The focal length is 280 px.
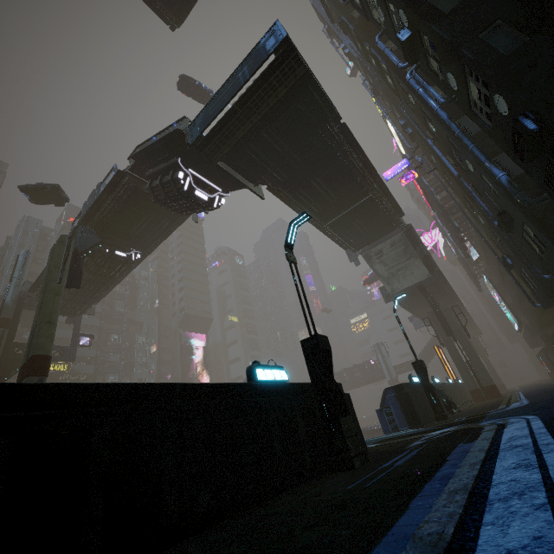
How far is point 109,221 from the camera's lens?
66.7 feet

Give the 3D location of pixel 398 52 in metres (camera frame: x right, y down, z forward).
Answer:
(7.55, -13.95, 17.20)

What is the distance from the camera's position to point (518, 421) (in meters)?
6.64

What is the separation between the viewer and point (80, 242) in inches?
751

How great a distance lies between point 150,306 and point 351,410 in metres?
68.3

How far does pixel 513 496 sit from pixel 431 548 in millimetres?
1145

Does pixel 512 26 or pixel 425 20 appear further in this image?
pixel 425 20

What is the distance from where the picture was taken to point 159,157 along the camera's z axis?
52.2ft

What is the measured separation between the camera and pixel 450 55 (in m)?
8.87

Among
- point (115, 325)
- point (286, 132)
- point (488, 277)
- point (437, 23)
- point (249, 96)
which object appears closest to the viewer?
point (437, 23)

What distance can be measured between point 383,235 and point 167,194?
17.6m

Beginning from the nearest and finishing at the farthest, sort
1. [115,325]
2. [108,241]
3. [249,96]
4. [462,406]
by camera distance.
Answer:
1. [249,96]
2. [108,241]
3. [462,406]
4. [115,325]

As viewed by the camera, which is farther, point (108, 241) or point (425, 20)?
point (108, 241)

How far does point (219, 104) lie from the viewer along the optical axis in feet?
40.3

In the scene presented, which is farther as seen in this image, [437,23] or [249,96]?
[249,96]

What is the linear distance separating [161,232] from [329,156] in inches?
564

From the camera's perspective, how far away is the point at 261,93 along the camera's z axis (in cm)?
1184

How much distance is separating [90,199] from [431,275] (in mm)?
30772

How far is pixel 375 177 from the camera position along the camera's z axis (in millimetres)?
19297

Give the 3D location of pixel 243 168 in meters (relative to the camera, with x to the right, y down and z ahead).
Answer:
(-1.86, -6.08, 15.49)

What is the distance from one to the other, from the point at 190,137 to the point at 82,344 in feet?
96.1

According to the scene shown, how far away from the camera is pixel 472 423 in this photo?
29.0ft

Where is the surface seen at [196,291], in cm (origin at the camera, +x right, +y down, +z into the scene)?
(-2226, 393, 7619)
